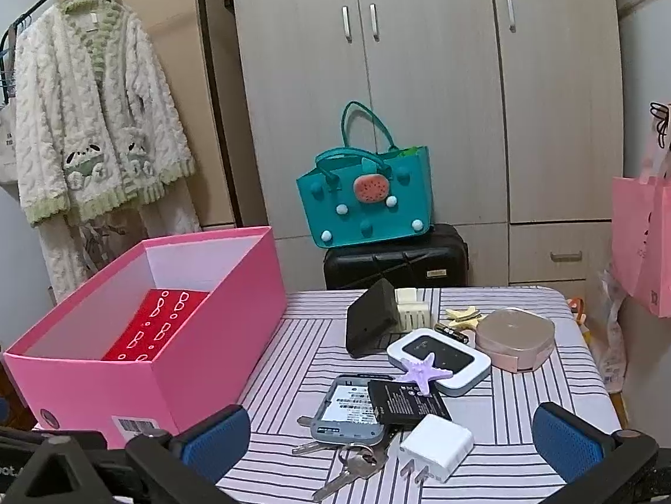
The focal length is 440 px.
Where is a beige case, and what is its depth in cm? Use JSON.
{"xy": [517, 340], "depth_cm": 40.8}
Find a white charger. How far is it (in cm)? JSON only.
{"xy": [437, 446], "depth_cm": 30.6}
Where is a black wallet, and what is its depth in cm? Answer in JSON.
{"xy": [372, 316], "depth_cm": 45.0}
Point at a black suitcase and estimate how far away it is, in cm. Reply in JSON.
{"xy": [396, 260], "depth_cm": 105.7}
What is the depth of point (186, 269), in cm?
54.4
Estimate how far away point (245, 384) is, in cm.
41.7
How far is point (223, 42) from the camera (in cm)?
106.6
